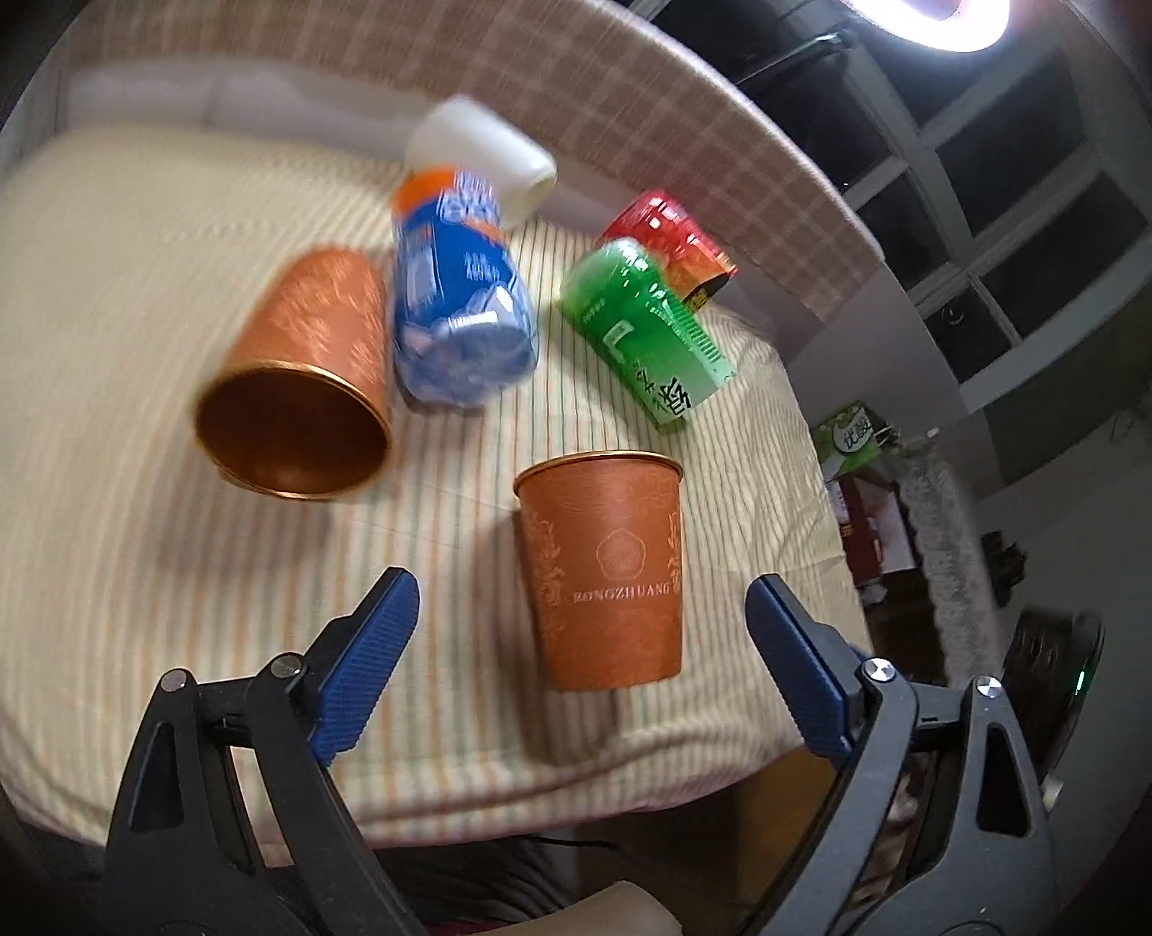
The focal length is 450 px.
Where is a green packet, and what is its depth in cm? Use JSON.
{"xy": [618, 300], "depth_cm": 25.9}
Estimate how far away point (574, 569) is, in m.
0.15
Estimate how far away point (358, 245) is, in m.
0.22
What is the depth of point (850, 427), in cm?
70.8
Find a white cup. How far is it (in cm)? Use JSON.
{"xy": [466, 135], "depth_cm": 23.3}
